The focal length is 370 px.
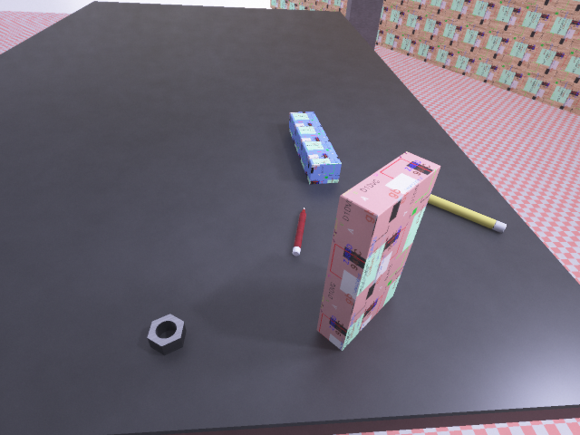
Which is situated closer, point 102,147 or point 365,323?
point 365,323

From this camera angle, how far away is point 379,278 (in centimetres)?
34.6

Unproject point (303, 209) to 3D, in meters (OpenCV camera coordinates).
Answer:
(0.019, -0.011, 0.540)

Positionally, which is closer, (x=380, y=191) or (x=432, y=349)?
(x=380, y=191)

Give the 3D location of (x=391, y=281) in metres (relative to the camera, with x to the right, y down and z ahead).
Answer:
(0.109, 0.068, 0.391)

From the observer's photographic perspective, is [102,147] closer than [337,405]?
No

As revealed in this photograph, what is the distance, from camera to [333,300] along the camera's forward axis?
1.129ft

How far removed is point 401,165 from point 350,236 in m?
0.08

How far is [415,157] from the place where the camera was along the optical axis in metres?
0.33

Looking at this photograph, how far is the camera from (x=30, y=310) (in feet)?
1.29

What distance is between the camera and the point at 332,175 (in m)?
0.60

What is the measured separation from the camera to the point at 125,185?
0.57 metres

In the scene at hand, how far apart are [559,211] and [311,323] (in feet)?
5.84

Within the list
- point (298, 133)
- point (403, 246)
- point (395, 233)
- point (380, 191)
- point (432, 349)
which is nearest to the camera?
point (380, 191)

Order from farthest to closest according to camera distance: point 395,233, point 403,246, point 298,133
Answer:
point 298,133 > point 403,246 > point 395,233

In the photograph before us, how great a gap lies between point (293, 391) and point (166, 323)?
14.4cm

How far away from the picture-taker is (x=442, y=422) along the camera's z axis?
1.123ft

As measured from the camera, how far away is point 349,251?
298 mm

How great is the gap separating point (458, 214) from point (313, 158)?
23.9 cm

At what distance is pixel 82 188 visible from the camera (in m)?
0.56

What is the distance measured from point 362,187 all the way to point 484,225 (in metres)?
0.34

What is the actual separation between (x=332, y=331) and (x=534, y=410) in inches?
7.82

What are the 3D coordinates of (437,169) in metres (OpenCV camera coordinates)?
(0.127, -0.042, 0.315)
